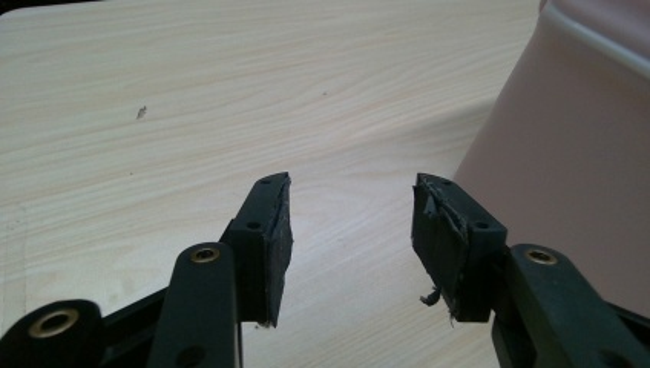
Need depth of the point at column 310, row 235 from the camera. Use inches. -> 8.3 in.
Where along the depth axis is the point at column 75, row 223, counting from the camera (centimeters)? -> About 20.3 cm from the camera.
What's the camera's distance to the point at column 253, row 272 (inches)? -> 3.0 in or so.
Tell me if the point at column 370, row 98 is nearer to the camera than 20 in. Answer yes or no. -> Yes.
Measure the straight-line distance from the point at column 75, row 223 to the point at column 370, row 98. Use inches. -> approx 9.6 in
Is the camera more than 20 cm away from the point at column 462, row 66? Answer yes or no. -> Yes.
